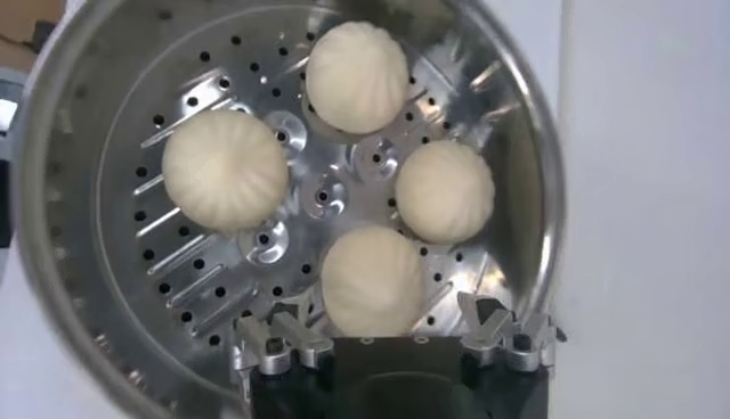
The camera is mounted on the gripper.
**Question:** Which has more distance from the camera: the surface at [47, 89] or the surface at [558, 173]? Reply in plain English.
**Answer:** My answer is the surface at [558, 173].

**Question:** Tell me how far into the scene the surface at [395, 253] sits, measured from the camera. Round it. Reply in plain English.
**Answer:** The depth is 0.25 m.

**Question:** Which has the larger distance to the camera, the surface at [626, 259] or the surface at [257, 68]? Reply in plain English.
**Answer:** My answer is the surface at [626, 259].

